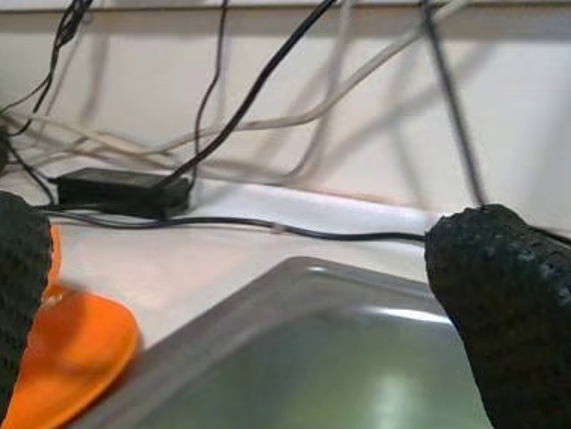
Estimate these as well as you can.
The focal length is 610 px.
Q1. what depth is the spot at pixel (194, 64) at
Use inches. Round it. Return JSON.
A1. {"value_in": 23}

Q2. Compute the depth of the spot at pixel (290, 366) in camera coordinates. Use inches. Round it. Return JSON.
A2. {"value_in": 16}

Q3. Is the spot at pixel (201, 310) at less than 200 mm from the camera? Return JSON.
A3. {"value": false}

